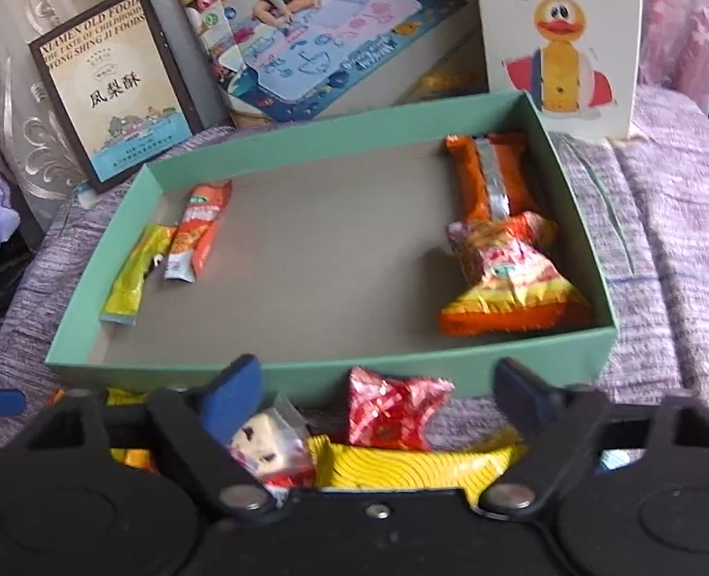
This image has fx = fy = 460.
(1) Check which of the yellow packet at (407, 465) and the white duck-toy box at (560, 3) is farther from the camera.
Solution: the white duck-toy box
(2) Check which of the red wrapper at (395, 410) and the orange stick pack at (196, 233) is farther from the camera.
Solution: the orange stick pack
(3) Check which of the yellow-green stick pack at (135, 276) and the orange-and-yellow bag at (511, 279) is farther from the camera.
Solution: the yellow-green stick pack
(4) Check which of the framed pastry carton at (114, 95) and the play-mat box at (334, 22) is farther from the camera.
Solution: the framed pastry carton
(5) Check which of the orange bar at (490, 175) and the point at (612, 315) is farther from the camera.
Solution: the orange bar at (490, 175)
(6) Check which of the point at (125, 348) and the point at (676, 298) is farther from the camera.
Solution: the point at (125, 348)
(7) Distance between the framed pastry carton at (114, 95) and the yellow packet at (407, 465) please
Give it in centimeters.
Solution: 52.7 centimeters
